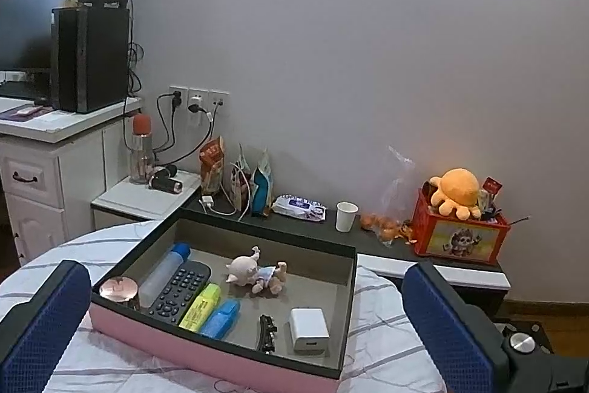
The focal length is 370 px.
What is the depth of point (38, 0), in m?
1.299
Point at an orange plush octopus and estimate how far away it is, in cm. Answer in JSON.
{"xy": [457, 190], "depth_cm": 106.6}
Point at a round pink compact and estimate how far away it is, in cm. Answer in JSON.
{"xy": [118, 288], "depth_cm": 38.0}
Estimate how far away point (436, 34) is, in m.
1.112
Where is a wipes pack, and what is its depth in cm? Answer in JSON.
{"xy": [299, 208], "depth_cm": 132.6}
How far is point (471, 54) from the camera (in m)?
1.094
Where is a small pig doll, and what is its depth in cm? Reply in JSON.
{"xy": [257, 270], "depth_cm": 48.4}
